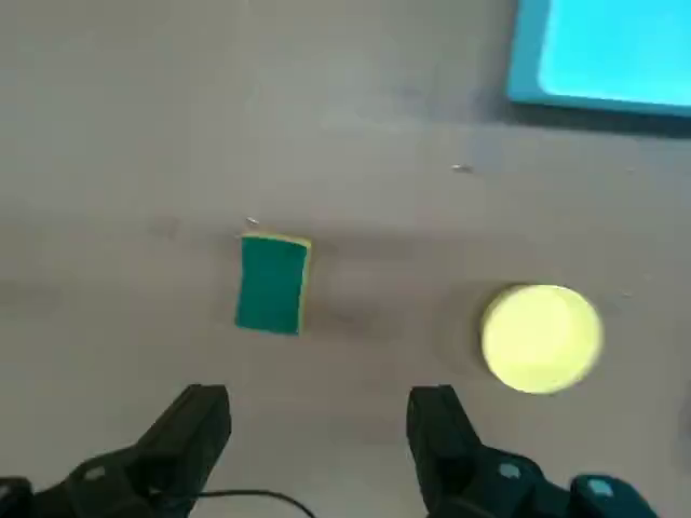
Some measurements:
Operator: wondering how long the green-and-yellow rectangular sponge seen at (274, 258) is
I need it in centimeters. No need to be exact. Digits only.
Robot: 10
